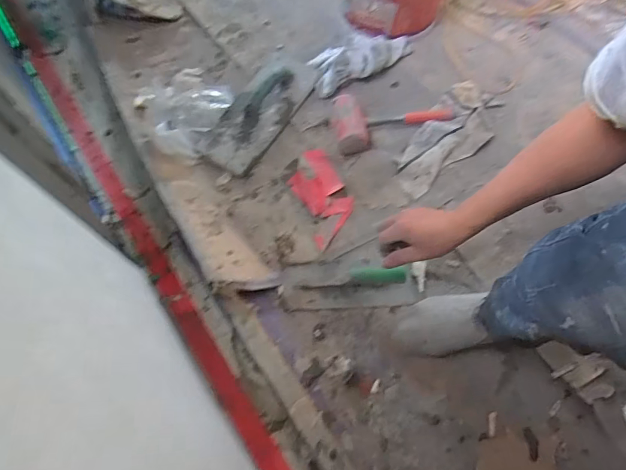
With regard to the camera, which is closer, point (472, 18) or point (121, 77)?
point (121, 77)

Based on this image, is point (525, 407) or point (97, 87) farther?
point (97, 87)

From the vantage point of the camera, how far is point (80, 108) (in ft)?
3.347

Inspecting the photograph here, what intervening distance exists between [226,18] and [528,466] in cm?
122.0

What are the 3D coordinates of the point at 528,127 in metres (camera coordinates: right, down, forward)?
(0.510, -0.253, 0.983)

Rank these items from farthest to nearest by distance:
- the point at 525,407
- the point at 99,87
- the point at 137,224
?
the point at 99,87 → the point at 137,224 → the point at 525,407

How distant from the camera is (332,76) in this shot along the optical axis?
100.1 centimetres

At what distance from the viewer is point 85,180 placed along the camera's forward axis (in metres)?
0.939

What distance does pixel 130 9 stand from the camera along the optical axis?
3.497ft

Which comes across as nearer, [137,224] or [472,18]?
[137,224]

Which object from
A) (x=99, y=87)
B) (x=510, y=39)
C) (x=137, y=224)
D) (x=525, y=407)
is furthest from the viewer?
(x=510, y=39)

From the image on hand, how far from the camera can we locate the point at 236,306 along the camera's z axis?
0.742 metres

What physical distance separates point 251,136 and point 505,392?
2.421ft

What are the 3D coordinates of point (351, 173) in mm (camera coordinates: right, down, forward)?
(85, -135, 914)

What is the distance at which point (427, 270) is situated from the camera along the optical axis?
2.747 feet

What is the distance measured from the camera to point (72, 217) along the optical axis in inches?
22.73

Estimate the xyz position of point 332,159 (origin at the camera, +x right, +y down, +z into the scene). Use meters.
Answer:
(0.043, -0.170, 0.930)

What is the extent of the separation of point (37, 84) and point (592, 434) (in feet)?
4.658

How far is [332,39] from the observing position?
43.90 inches

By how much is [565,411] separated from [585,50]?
91.1cm

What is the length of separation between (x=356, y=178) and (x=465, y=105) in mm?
324

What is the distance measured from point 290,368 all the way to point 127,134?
656 millimetres

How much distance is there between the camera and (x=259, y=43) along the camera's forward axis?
3.612ft
